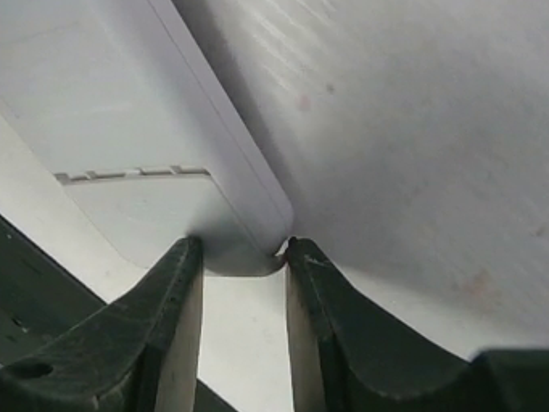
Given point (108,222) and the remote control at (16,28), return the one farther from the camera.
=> Comparing the remote control at (16,28) and point (108,222), the more distant object is point (108,222).
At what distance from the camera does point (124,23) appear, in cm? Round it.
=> The estimated depth of point (124,23) from the camera is 11 cm.
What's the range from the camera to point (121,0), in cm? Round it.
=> From the viewpoint of this photo, point (121,0) is 10 cm away.
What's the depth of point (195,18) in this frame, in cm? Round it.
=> The picture puts point (195,18) at a depth of 13 cm.
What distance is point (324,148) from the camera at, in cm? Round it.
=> Point (324,148) sits 13 cm from the camera.
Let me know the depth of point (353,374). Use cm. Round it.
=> The distance between the camera and point (353,374) comes out to 7 cm.
